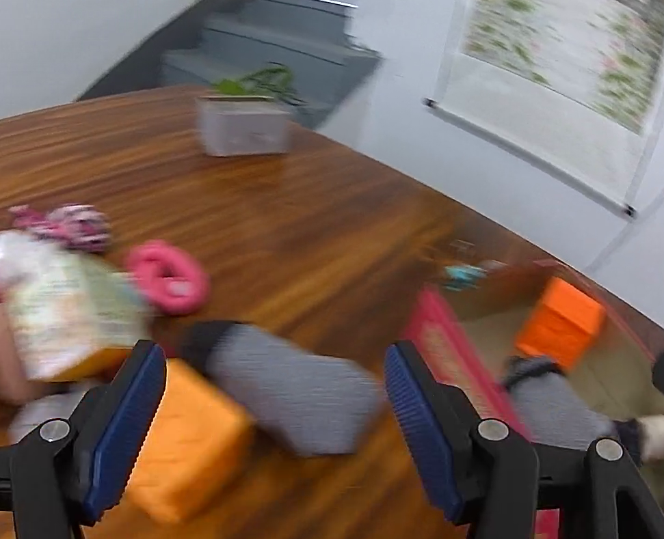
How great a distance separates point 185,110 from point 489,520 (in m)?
0.697

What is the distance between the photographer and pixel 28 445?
0.059m

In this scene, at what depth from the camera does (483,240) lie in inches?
18.94

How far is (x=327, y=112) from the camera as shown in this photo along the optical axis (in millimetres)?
1451

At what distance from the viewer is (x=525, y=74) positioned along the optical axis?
110.5 cm

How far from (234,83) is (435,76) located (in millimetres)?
701

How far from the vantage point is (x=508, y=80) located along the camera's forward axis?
1.152 m

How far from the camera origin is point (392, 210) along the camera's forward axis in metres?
0.487

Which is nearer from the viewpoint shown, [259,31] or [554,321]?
[554,321]

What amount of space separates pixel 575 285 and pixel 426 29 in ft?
4.161

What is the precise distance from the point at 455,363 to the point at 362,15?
159.1 cm

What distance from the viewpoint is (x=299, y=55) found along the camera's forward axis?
146.0cm

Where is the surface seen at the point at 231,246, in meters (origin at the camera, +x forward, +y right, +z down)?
(0.368, -0.089, -0.020)

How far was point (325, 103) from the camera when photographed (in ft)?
4.773

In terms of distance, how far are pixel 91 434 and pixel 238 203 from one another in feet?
1.244

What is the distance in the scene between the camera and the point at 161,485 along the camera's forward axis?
14.5 cm

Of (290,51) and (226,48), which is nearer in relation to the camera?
(290,51)

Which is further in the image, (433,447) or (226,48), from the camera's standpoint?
(226,48)

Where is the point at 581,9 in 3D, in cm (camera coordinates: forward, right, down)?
(89.8, 76.6, -72.3)

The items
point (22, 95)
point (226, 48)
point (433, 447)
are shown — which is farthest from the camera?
point (226, 48)

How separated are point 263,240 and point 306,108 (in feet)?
3.740

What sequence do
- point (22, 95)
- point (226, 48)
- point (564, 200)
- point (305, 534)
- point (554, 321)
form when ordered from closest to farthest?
point (305, 534)
point (554, 321)
point (564, 200)
point (22, 95)
point (226, 48)

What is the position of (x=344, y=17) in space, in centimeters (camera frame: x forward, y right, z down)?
(152.2, 8.3, -103.4)
